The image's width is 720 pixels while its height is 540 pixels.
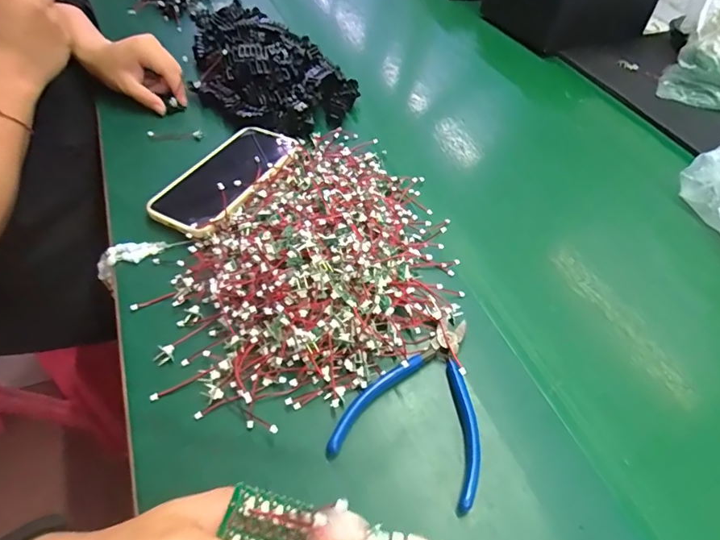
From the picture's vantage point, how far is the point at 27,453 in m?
0.914

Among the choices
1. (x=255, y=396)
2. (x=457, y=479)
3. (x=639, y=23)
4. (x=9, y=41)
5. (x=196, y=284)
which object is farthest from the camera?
(x=639, y=23)

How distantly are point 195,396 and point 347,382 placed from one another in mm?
115

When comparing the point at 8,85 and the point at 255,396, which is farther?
the point at 8,85

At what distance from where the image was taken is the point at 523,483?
0.318 m

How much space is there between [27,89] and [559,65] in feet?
2.444

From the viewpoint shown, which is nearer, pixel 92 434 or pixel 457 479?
pixel 457 479

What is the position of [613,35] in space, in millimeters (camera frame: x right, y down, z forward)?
(419, -386, 757)

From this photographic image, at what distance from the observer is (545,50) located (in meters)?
0.754

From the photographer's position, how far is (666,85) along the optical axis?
70.3cm

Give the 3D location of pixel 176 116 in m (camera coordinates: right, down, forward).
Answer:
(-0.235, -0.196, 0.598)

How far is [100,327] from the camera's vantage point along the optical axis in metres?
0.715

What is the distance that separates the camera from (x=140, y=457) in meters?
0.334

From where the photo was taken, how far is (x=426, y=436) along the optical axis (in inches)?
13.42

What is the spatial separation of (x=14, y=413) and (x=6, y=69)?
707 mm

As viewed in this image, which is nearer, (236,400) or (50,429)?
(236,400)

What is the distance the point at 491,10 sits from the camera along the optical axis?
0.871m

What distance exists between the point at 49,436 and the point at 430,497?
0.902m

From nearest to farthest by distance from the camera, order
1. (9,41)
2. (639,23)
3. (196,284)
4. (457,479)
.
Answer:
(457,479), (196,284), (9,41), (639,23)

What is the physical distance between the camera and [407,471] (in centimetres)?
32.5

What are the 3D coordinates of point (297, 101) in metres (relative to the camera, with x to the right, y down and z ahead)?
(-0.073, -0.196, 0.541)

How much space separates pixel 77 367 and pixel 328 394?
2.429 ft

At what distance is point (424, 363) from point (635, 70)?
0.659 meters
